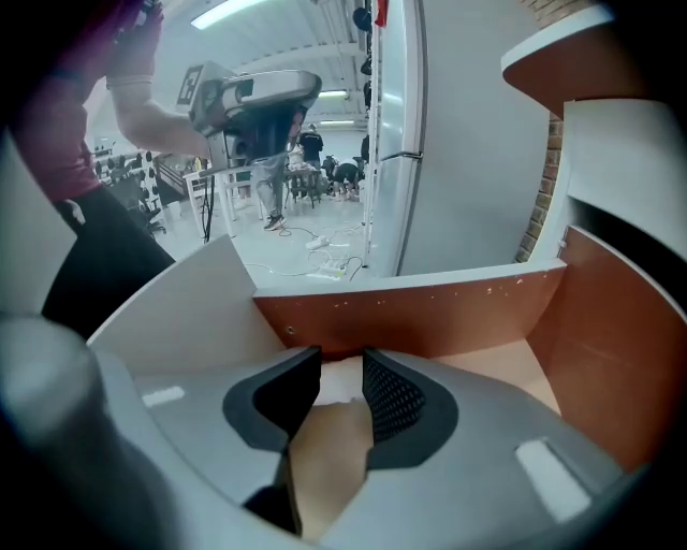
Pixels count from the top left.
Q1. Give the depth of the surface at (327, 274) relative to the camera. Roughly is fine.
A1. about 109 cm

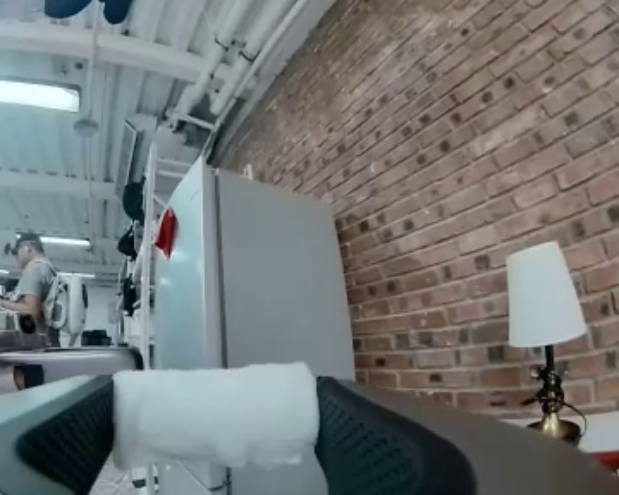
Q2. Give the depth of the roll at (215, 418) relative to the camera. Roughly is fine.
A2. about 7 cm

